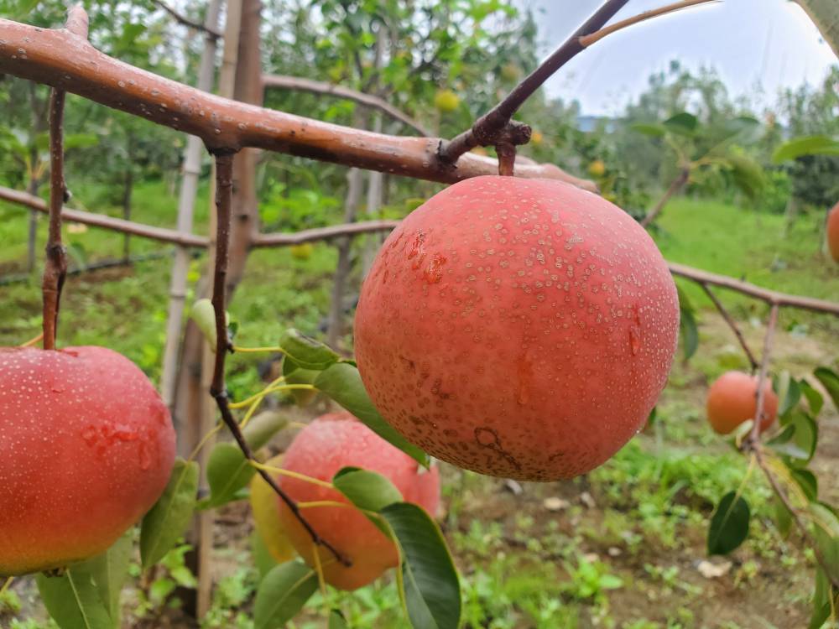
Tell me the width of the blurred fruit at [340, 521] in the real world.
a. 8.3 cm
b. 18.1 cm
a

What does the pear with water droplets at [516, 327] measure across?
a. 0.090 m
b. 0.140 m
a

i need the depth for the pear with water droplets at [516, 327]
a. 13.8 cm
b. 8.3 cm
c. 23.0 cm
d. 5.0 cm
c

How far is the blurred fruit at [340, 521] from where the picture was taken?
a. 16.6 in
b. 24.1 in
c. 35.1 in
a

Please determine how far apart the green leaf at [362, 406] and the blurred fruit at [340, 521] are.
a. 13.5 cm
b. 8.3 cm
a

